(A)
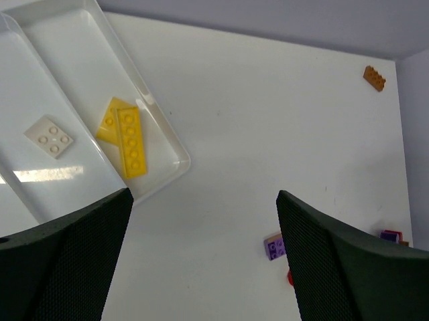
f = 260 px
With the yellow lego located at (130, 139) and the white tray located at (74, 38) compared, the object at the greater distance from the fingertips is the white tray.
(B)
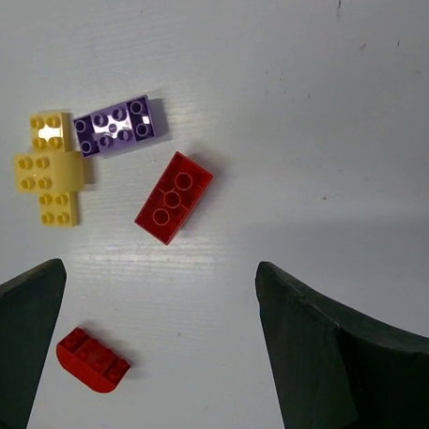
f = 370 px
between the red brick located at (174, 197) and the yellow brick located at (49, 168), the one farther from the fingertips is the yellow brick.
